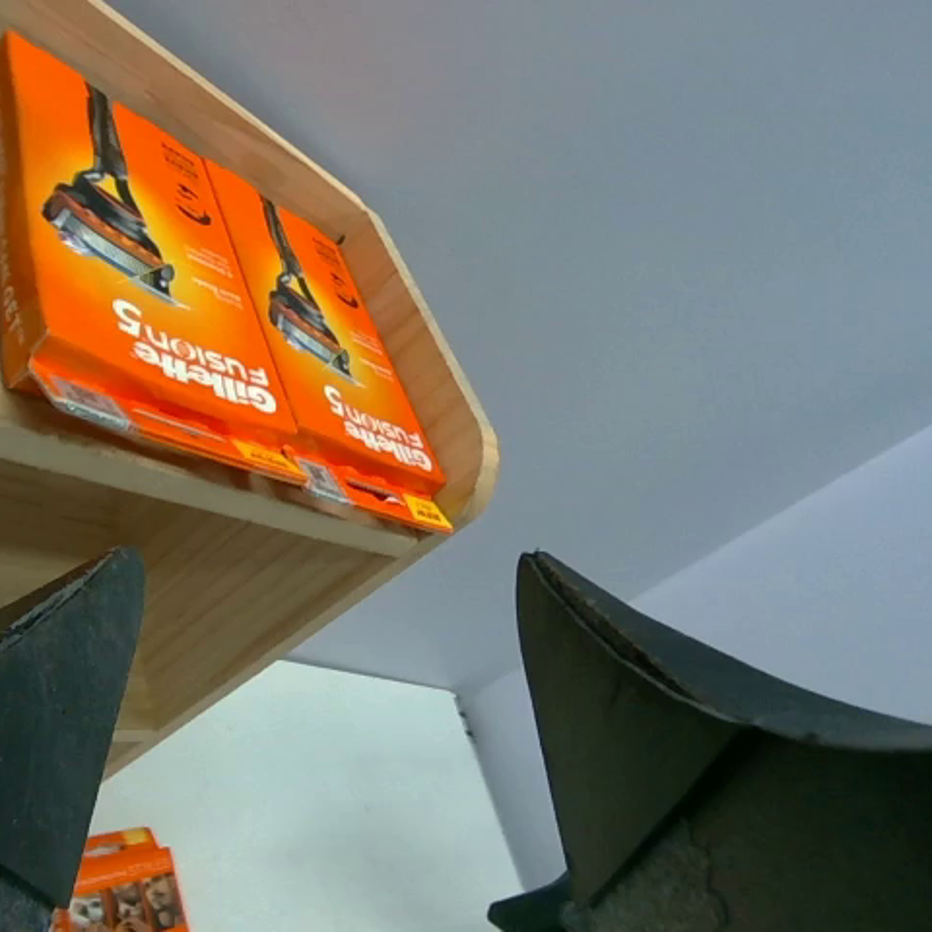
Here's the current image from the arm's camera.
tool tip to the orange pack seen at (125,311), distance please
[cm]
13.9 cm
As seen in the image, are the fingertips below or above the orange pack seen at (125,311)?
below
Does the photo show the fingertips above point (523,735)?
yes
